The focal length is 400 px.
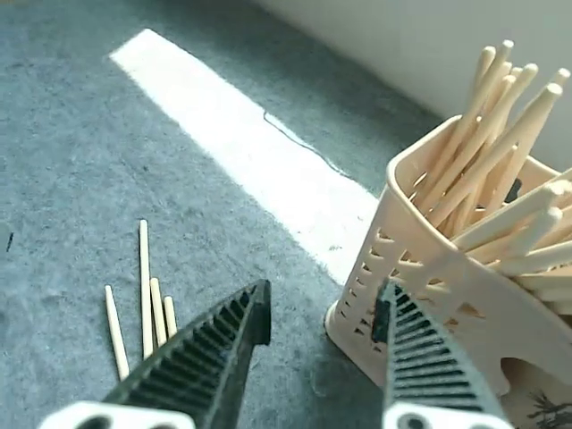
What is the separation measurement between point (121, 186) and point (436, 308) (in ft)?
0.89

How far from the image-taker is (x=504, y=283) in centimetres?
13.9

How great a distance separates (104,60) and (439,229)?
0.41 meters

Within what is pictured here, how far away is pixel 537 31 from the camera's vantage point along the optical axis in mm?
348

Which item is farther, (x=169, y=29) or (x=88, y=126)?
(x=169, y=29)

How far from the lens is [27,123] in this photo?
0.37m

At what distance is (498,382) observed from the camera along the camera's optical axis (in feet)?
0.57

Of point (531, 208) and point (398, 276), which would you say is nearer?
point (531, 208)

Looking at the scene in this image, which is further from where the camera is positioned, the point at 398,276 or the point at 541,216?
the point at 398,276

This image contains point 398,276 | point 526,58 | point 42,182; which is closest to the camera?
point 398,276

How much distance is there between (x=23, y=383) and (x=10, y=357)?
0.02 metres

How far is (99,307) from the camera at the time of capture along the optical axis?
273mm

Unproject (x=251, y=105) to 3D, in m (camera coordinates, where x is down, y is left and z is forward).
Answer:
(-0.116, 0.047, 0.425)

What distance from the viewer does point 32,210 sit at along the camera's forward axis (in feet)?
1.02

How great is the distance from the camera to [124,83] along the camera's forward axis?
42.0cm

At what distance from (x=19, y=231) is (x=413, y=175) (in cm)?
28.4

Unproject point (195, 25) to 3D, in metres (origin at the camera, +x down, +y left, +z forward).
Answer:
(-0.237, 0.126, 0.506)

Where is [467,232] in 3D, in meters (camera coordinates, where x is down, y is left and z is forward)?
(0.006, -0.063, 0.149)

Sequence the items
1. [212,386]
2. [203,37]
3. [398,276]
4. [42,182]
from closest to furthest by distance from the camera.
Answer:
[212,386], [398,276], [42,182], [203,37]

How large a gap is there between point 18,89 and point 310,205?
310 mm

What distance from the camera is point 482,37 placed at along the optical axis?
385 mm

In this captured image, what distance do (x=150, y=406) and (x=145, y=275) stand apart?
225 mm

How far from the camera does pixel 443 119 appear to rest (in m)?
0.45
